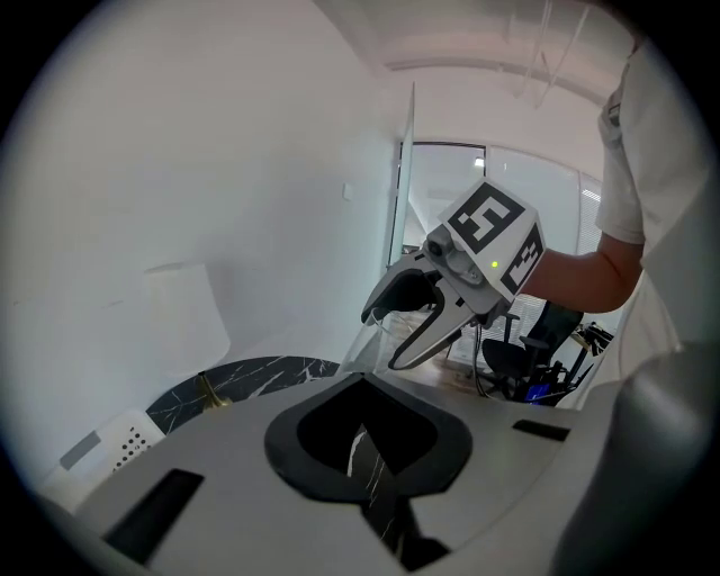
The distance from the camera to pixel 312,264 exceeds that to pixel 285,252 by 15.3 centimetres.
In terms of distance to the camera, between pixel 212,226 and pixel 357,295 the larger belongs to pixel 357,295.
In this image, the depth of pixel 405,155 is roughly 143.0 centimetres.
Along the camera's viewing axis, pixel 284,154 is 52.4 centimetres out.
